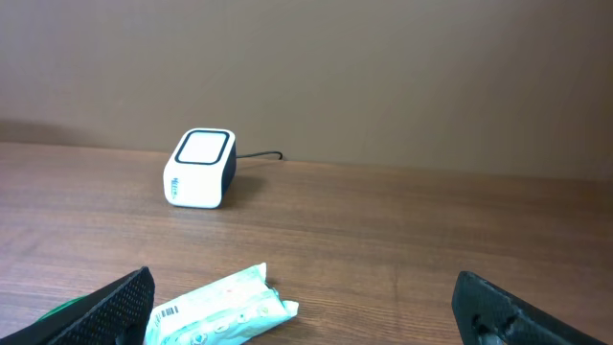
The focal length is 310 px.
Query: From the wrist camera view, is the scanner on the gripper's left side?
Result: Yes.
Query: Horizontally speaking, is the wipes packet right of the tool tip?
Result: No.
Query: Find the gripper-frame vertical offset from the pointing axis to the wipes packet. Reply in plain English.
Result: A correction of 5.8 inches down.
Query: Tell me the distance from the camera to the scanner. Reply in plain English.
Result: I'd say 17.8 inches.
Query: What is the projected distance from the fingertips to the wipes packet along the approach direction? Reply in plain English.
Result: That'd be 4.7 inches.
